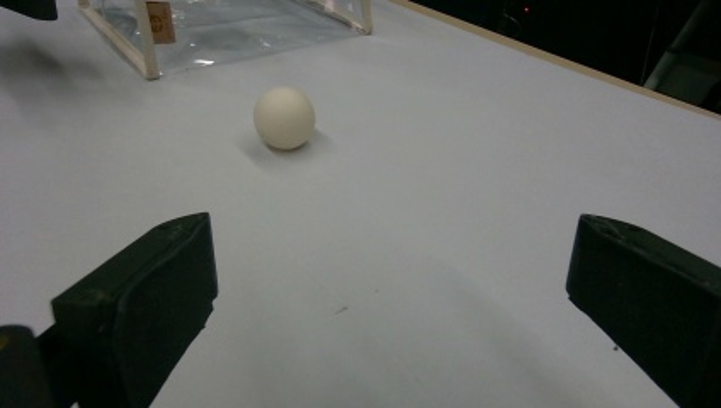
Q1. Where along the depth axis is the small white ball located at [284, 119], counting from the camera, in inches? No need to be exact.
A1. Approximately 9 inches.

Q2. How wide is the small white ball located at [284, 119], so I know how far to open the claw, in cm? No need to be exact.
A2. Around 4 centimeters across.

